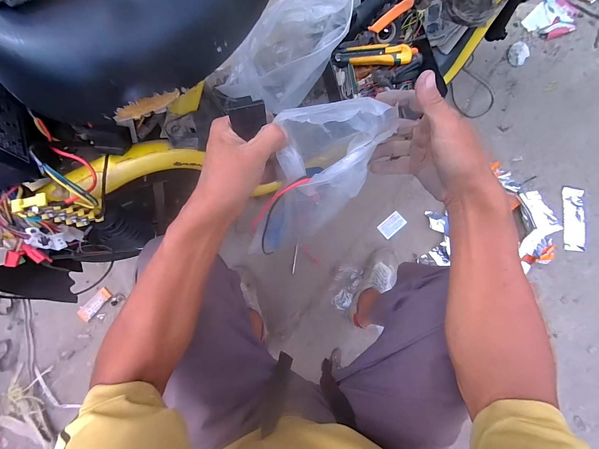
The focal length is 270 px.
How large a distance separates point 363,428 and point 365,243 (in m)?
0.54

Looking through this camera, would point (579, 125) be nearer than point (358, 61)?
No

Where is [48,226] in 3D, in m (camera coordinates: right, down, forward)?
(-0.321, 0.002, 0.346)

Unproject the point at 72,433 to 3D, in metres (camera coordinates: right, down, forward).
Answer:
(-0.199, 0.183, 0.237)

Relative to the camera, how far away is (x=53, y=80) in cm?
23.9

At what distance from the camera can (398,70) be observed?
1.814ft

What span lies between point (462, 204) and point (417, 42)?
437 mm

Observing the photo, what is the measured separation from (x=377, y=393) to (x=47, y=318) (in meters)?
1.02

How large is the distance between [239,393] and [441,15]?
832 mm

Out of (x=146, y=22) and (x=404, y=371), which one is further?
(x=404, y=371)

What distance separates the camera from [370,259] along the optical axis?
0.85 metres

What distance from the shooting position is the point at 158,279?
0.921ft

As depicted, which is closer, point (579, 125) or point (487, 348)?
point (487, 348)

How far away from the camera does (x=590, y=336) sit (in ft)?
2.65

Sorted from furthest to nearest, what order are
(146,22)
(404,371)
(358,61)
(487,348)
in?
(358,61), (404,371), (487,348), (146,22)

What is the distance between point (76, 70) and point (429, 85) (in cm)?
32.5

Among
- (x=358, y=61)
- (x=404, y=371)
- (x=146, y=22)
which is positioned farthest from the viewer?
(x=358, y=61)

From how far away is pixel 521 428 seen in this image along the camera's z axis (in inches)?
10.17

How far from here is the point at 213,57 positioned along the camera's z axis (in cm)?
29.0

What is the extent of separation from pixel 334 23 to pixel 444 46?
0.944 feet

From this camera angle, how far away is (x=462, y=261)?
309 mm

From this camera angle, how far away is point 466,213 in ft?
0.96

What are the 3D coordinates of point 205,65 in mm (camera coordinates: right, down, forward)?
(-100, -169, 288)
